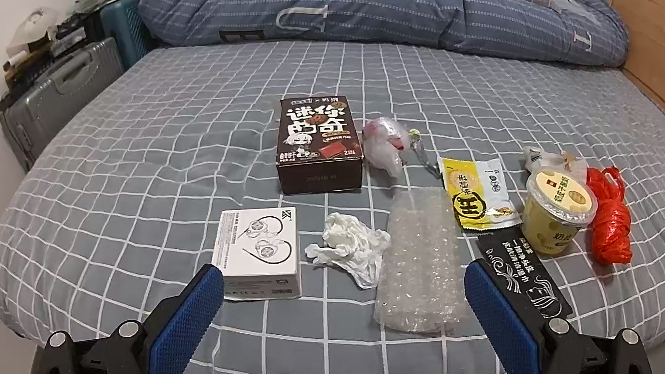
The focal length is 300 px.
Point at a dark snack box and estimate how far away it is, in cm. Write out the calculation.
Location: (320, 146)
Edges: (276, 145), (360, 144)
Apparent size = sqrt((360 - 276)^2 + (145 - 144)^2) = 84 px
Actual size: about 9.1 cm
Distance from the camera = focal length * actual size / apparent size = 300 * 9.1 / 84 = 32.5 cm
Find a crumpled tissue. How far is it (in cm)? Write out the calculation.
Location: (351, 246)
Edges: (322, 234), (381, 263)
Apparent size = sqrt((381 - 322)^2 + (263 - 234)^2) = 66 px
Actual size: about 5.8 cm
Distance from the camera = focal length * actual size / apparent size = 300 * 5.8 / 66 = 26.4 cm
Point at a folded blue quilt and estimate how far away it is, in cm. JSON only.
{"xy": [370, 8], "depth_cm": 70.1}
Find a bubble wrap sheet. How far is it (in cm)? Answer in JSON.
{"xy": [419, 265], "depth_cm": 22.9}
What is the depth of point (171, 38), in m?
0.811
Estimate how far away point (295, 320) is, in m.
0.220
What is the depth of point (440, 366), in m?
0.195
